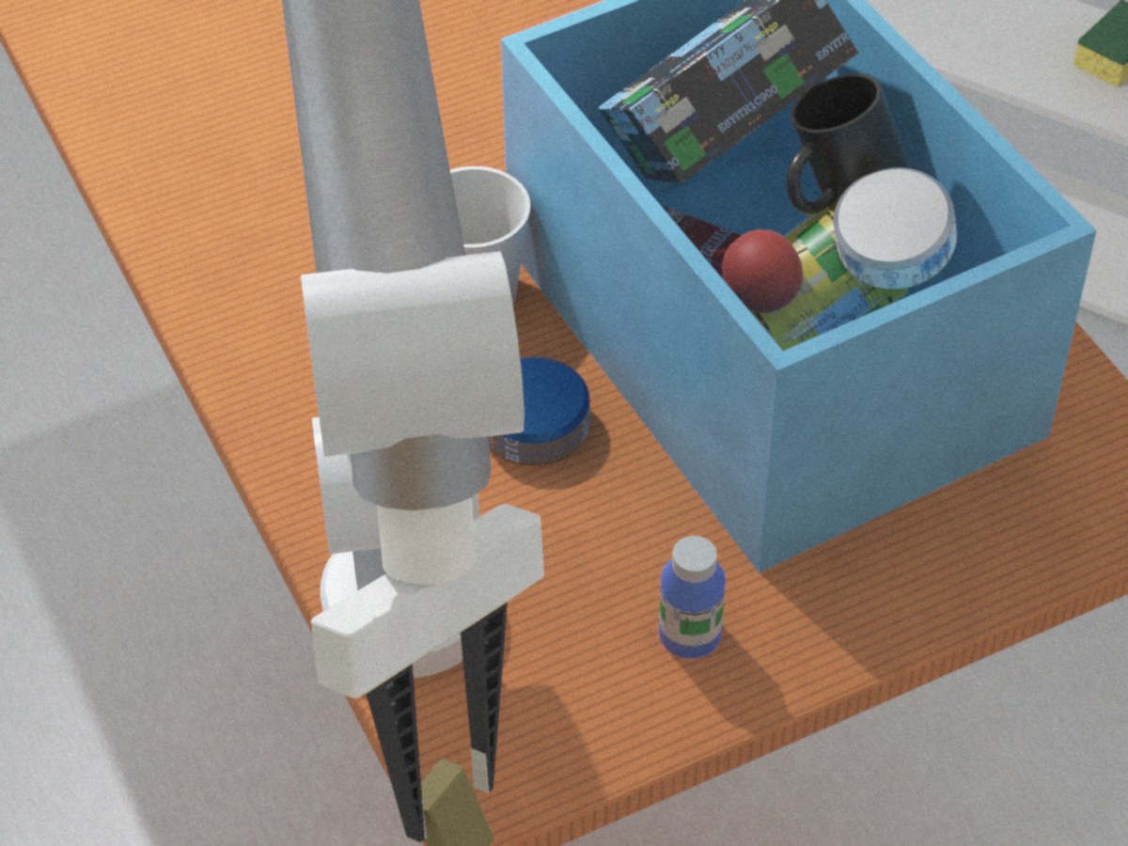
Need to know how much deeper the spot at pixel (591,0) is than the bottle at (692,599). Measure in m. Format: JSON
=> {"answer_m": 0.52}
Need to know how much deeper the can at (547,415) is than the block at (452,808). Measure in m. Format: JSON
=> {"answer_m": 0.46}
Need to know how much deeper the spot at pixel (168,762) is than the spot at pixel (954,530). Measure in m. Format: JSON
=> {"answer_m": 0.80}
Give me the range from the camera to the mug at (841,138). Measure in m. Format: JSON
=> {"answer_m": 1.68}
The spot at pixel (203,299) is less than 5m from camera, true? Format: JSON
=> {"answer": true}
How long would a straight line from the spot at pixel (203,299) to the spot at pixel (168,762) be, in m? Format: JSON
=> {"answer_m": 0.80}
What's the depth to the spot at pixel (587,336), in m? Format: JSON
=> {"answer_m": 1.83}
